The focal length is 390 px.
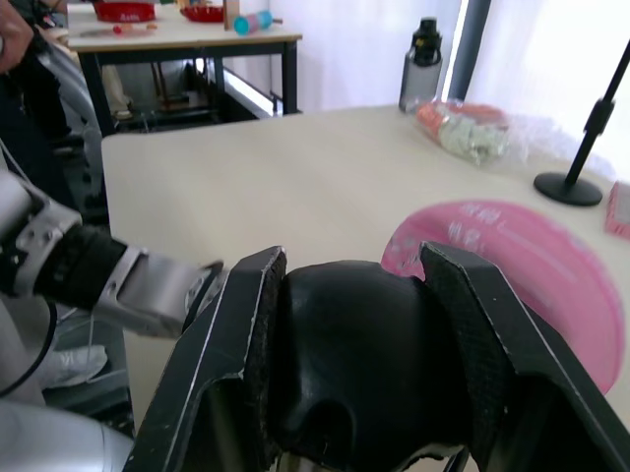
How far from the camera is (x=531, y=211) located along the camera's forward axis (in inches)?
11.02

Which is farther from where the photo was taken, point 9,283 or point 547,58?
point 547,58

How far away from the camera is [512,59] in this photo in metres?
0.931

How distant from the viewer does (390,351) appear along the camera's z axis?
7.0cm

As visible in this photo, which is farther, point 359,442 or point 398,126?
point 398,126

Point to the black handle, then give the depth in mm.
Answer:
[355, 369], 68 mm

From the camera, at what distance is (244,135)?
0.823 meters

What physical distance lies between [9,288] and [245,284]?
28.8 cm

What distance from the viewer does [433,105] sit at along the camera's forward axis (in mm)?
812

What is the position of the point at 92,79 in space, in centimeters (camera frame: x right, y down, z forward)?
(-76.8, -52.6, 128.8)

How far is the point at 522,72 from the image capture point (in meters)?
0.916

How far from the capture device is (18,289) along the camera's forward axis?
0.883ft

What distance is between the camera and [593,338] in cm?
24.8

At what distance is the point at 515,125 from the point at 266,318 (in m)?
0.785

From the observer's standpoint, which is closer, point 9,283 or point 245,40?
point 9,283

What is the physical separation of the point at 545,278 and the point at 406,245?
0.373 feet

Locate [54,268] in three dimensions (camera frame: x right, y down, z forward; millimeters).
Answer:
(-190, 26, 273)
